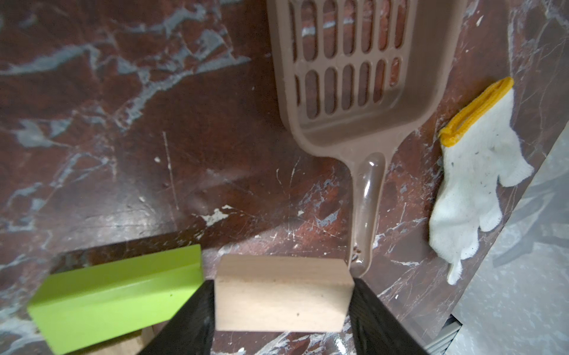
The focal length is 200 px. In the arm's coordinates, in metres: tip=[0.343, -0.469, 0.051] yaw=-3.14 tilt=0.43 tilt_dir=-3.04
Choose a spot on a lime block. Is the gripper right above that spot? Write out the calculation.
Lime block: at (117, 295)
Where the gripper would land: (283, 289)
Gap right in the picture ≈ -0.068 m
Gap up in the picture ≈ 0.007 m, ignoring height (the point only appears below the landing spot because of the viewpoint)
Picture right, in the arm's axes = (cos(yaw), sin(yaw)) = (cos(-3.14), sin(-3.14)) = (-1.000, -0.002)
Picture up, in the arm's axes = (-sin(yaw), cos(yaw)) = (0.002, -1.000)
Move = gap right × picture right + gap up × picture up = -0.068 × (-1.000, -0.002) + 0.007 × (0.002, -1.000) = (0.068, -0.007) m
Target = tip + move = (0.343, -0.469) + (0.068, -0.007) = (0.411, -0.476) m
Distance to move = √(0.068² + (-0.007)²) = 0.068 m
Lined up (within 0.02 m)? 0.068 ≥ 0.02, so no
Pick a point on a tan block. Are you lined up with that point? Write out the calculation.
Tan block: at (277, 277)
Where the gripper would land: (283, 289)
Gap right in the picture ≈ -0.005 m
Gap up in the picture ≈ 0.014 m
Picture right, in the arm's axes = (cos(yaw), sin(yaw)) = (cos(-3.14), sin(-3.14)) = (-1.000, -0.002)
Picture up, in the arm's axes = (-sin(yaw), cos(yaw)) = (0.002, -1.000)
Move = gap right × picture right + gap up × picture up = -0.005 × (-1.000, -0.002) + 0.014 × (0.002, -1.000) = (0.005, -0.014) m
Target = tip + move = (0.343, -0.469) + (0.005, -0.014) = (0.348, -0.483) m
Distance to move = √(0.005² + (-0.014)²) = 0.015 m
Lined up (within 0.02 m)? 0.015 < 0.02, so yes
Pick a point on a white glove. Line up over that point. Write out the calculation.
White glove: at (480, 172)
Where the gripper would land: (283, 289)
Gap right in the picture ≈ 0.201 m
Gap up in the picture ≈ 0.015 m
Picture right, in the arm's axes = (cos(yaw), sin(yaw)) = (cos(-3.14), sin(-3.14)) = (-1.000, -0.002)
Picture up, in the arm's axes = (-sin(yaw), cos(yaw)) = (0.002, -1.000)
Move = gap right × picture right + gap up × picture up = 0.201 × (-1.000, -0.002) + 0.015 × (0.002, -1.000) = (-0.201, -0.015) m
Target = tip + move = (0.343, -0.469) + (-0.201, -0.015) = (0.142, -0.484) m
Distance to move = √((-0.201)² + (-0.015)²) = 0.202 m
Lined up to begin with (within 0.02 m)? 0.202 ≥ 0.02, so no
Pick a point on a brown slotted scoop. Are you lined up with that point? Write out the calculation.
Brown slotted scoop: at (354, 92)
Where the gripper would land: (283, 289)
Gap right in the picture ≈ 0.056 m
Gap up in the picture ≈ 0.079 m
Picture right, in the arm's axes = (cos(yaw), sin(yaw)) = (cos(-3.14), sin(-3.14)) = (-1.000, -0.002)
Picture up, in the arm's axes = (-sin(yaw), cos(yaw)) = (0.002, -1.000)
Move = gap right × picture right + gap up × picture up = 0.056 × (-1.000, -0.002) + 0.079 × (0.002, -1.000) = (-0.056, -0.079) m
Target = tip + move = (0.343, -0.469) + (-0.056, -0.079) = (0.287, -0.548) m
Distance to move = √((-0.056)² + (-0.079)²) = 0.097 m
Lined up (within 0.02 m)? 0.097 ≥ 0.02, so no
